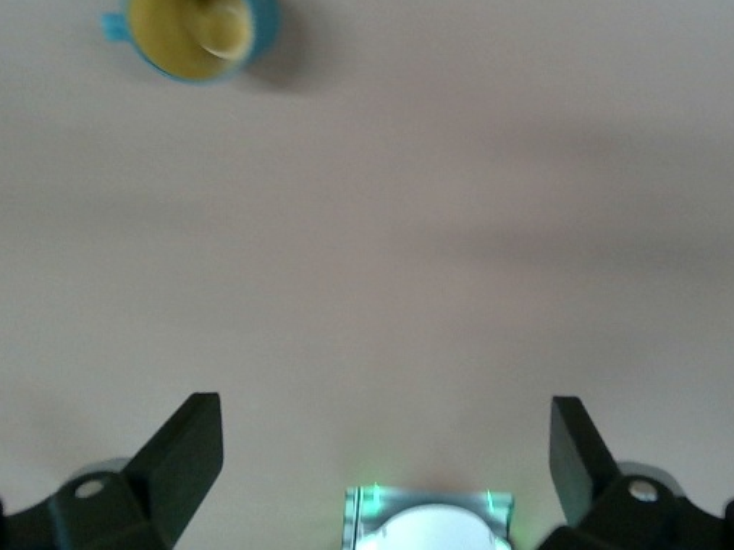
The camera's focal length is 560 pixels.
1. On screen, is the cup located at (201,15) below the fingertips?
no
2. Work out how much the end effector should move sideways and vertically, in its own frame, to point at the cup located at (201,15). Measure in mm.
left: 168 / up: 177
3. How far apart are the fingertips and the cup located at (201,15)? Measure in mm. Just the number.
390
